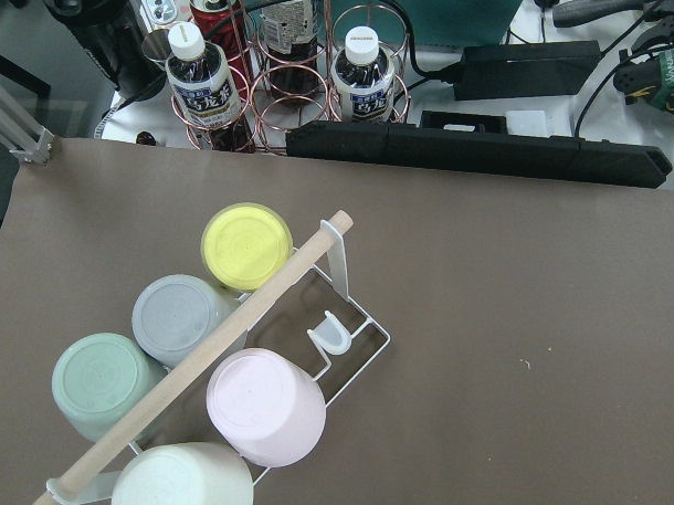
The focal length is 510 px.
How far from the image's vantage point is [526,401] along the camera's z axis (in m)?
0.463

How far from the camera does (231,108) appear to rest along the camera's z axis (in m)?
0.546

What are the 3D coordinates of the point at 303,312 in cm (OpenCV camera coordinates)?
(-3.3, 5.8, 49.7)

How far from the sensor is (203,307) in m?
0.336

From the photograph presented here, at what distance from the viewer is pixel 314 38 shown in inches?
23.17

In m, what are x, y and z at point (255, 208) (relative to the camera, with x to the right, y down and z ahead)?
(-0.056, -0.031, 0.355)

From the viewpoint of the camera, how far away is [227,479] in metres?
0.330

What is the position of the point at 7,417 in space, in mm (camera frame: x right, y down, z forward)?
(-300, 150, 465)

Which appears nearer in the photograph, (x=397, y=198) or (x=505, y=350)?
(x=505, y=350)

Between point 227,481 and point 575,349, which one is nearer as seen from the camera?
point 227,481

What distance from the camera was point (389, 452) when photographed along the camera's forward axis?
1.479ft

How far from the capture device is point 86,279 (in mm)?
509

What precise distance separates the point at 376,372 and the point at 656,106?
1.716ft

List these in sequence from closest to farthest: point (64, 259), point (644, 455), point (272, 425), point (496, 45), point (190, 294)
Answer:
point (272, 425) < point (190, 294) < point (644, 455) < point (64, 259) < point (496, 45)

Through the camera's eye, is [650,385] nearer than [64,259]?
Yes

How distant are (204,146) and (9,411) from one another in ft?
1.096

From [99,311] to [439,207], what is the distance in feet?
1.155

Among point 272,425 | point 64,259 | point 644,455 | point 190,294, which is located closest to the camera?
point 272,425

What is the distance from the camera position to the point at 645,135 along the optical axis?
2.183 feet

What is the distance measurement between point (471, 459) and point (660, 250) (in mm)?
279

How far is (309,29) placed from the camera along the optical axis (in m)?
0.568

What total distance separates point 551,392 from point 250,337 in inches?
11.09

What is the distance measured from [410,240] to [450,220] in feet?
0.153
